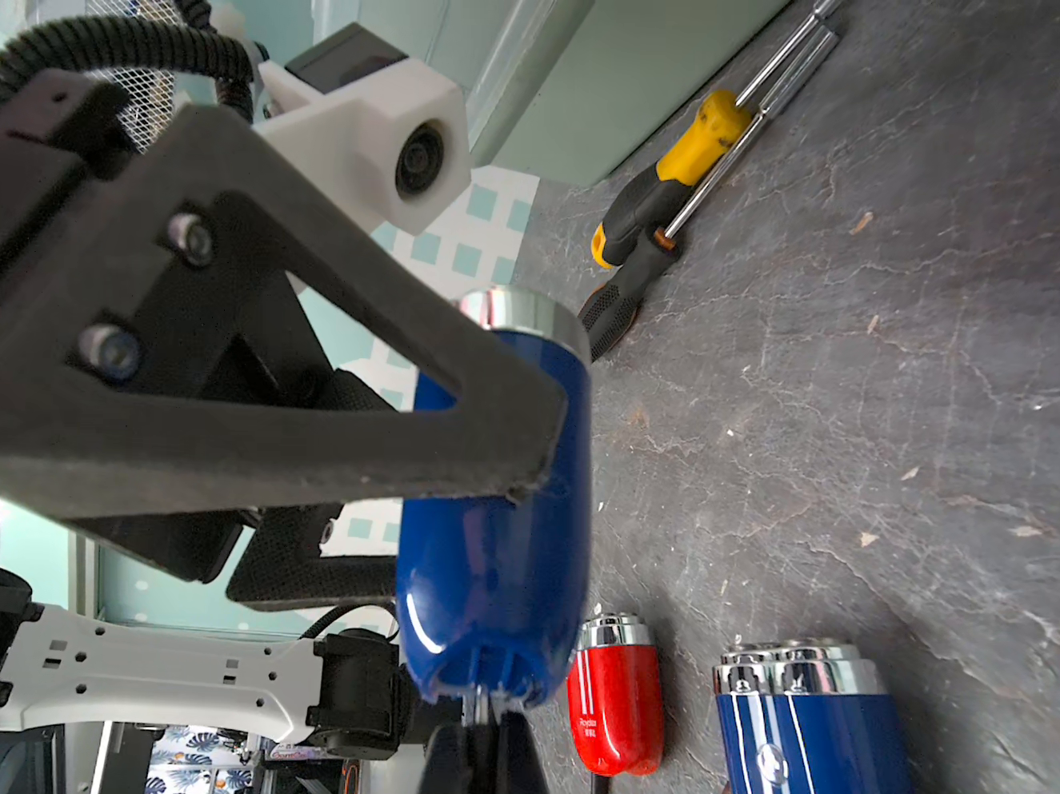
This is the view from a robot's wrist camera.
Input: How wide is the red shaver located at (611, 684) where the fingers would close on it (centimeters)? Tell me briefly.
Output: Close to 4.7 cm.
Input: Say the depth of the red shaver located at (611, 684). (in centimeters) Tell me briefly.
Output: It's roughly 26.1 cm from the lens.
